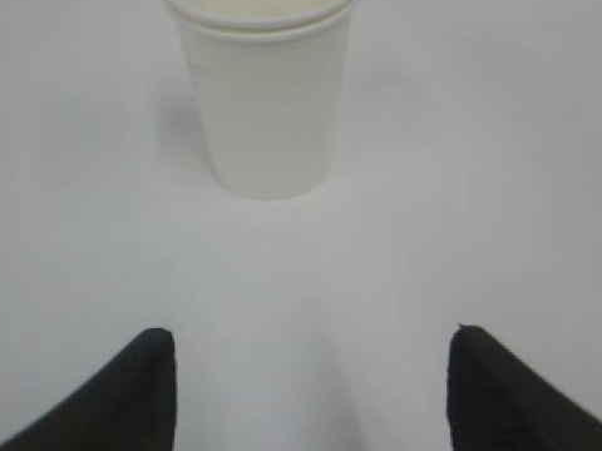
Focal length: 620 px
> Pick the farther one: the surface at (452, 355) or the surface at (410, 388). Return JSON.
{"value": "surface at (410, 388)"}
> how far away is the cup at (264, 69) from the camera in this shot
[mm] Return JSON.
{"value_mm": 203}
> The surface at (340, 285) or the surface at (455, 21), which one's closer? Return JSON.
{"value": "surface at (340, 285)"}
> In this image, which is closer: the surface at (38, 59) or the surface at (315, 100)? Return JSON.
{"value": "surface at (315, 100)"}
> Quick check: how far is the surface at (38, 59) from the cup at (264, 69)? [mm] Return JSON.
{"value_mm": 188}
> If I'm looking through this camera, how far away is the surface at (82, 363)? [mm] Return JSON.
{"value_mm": 201}
